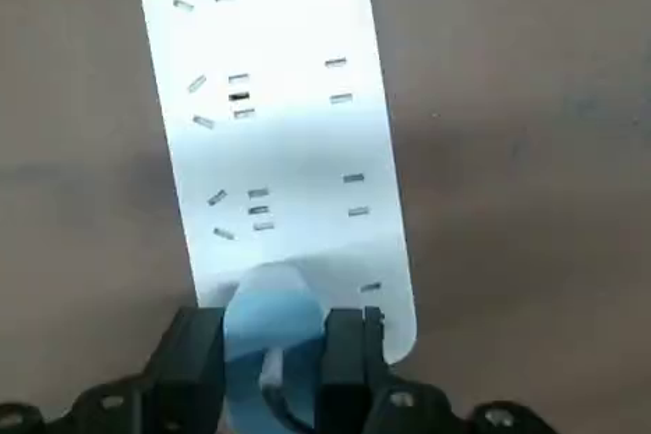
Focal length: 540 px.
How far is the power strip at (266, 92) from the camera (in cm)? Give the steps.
Actual span ≈ 8.0 cm
Endpoints: (162, 108), (383, 75)
Span in pixels = √((383 − 162)² + (108 − 75)²) = 223 px
Depth = focal length × actual span / span in pixels = 540 × 8.0 / 223 = 19.4 cm
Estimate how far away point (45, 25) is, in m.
0.213
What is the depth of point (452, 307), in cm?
22.7
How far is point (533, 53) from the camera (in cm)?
21.5
